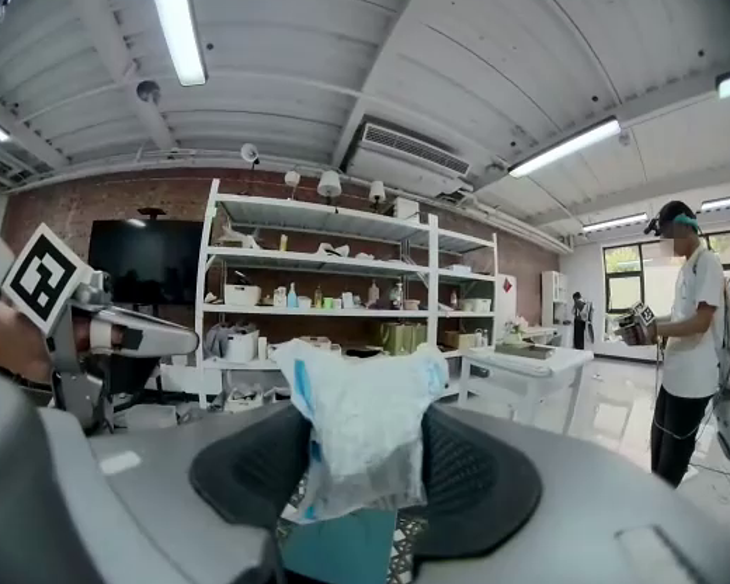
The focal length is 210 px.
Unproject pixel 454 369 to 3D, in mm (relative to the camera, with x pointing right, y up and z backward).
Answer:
(1202, -1043, -2624)

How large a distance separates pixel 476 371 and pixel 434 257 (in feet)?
5.351

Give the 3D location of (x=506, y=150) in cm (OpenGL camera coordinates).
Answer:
(161.3, 163.5, -192.9)

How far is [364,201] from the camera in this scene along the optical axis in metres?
2.451

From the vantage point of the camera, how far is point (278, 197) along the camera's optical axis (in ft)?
6.944

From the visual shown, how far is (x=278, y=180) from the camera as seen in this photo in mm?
2124

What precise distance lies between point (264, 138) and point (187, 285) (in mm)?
1780

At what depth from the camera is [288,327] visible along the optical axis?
2076 millimetres

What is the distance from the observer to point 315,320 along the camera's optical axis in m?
2.183

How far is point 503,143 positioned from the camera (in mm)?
1830

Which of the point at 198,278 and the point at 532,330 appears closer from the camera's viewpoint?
the point at 198,278

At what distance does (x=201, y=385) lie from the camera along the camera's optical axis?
125.1 centimetres

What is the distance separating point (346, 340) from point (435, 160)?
215.5cm

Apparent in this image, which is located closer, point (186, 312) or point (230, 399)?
point (230, 399)

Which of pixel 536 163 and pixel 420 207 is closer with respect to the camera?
pixel 536 163

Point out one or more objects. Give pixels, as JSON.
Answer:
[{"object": "packet", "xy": [355, 428]}]

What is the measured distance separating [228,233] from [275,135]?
1339 mm

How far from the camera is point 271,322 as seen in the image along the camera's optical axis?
201.8 cm
